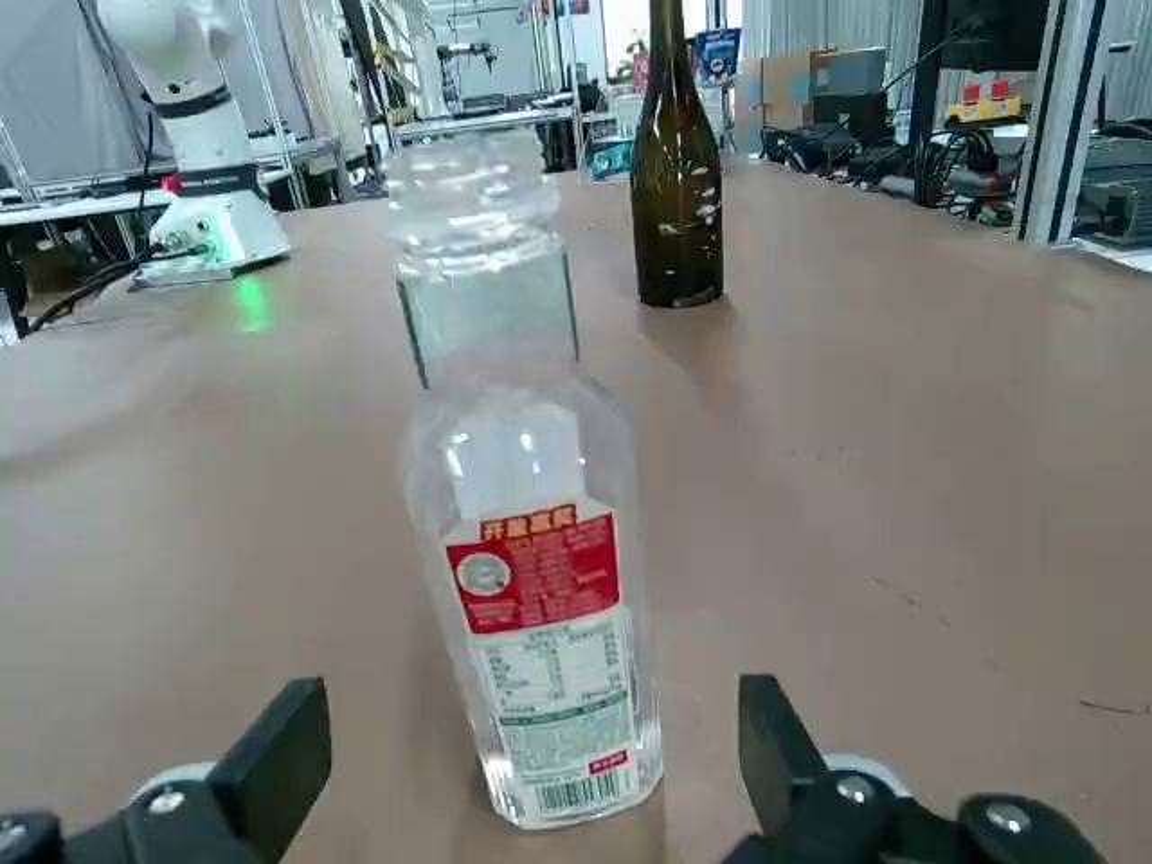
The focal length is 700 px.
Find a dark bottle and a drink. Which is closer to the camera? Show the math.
Dark bottle: at (677, 216), depth ≈ 63.9 cm
Drink: at (517, 445), depth ≈ 16.3 cm
Compare the depths: 16.3 < 63.9
Answer: drink
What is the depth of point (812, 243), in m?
0.840
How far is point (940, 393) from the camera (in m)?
0.458
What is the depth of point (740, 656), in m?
0.276
